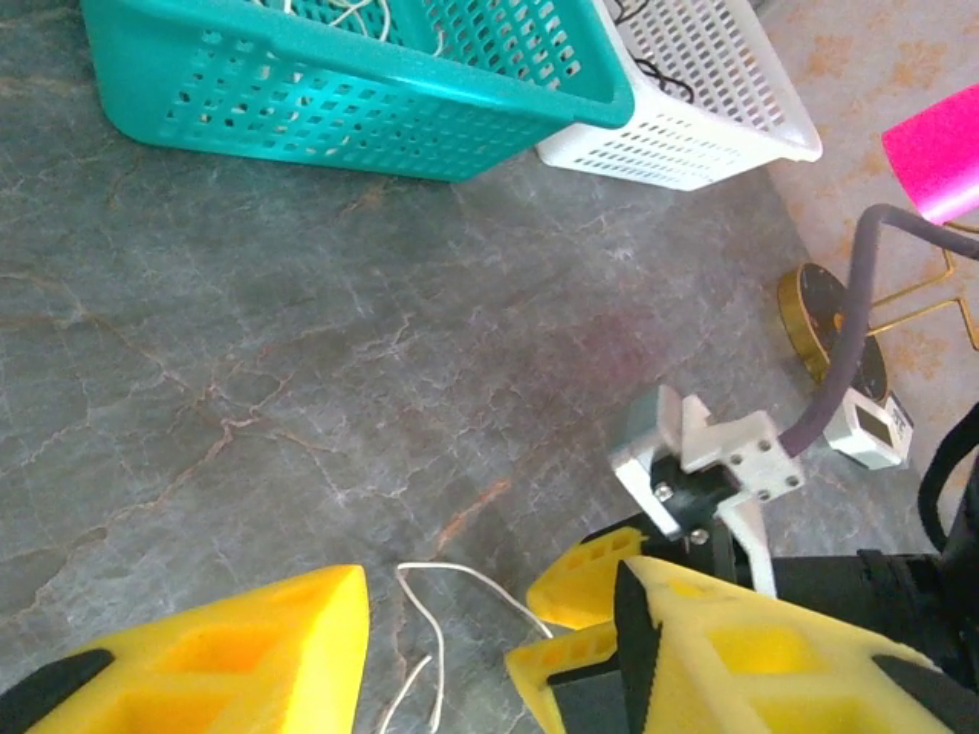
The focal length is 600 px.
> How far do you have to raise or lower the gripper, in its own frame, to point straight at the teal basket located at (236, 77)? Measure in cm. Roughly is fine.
up by 7
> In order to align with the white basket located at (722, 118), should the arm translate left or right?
right
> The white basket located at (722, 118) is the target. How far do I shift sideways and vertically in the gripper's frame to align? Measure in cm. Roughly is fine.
right by 14 and up by 5
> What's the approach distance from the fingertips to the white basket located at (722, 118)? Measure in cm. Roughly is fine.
34
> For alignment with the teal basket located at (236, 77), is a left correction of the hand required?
Yes
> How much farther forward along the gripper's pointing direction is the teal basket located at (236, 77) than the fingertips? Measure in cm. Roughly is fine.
17
